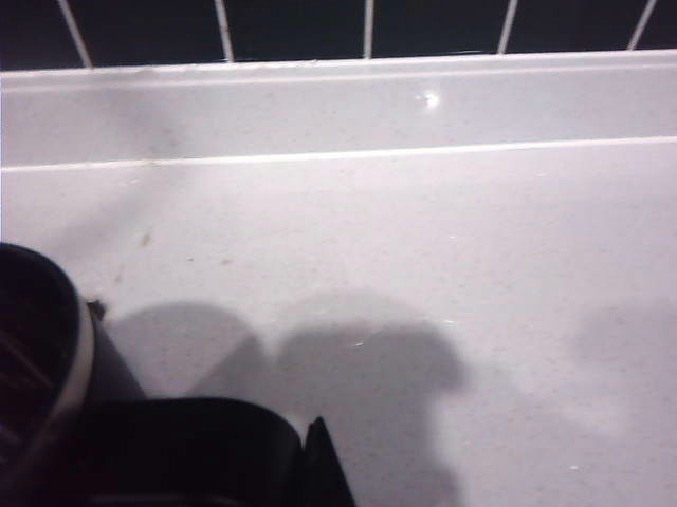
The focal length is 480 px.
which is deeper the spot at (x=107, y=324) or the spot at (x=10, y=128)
The spot at (x=10, y=128).

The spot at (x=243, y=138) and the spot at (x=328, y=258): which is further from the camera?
The spot at (x=243, y=138).

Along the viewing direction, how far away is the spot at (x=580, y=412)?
19.5 cm.

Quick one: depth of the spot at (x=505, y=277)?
24.1 cm.

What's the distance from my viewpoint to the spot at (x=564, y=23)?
26.6 cm.

